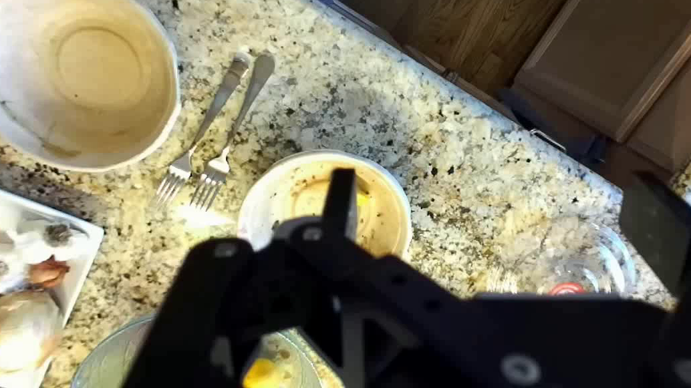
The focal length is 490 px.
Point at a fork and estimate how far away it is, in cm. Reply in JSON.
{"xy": [217, 169], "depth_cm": 59.5}
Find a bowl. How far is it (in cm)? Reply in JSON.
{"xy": [74, 91], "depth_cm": 54.5}
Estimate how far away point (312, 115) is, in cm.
59.0
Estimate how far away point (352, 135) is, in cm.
60.4
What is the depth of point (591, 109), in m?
1.022
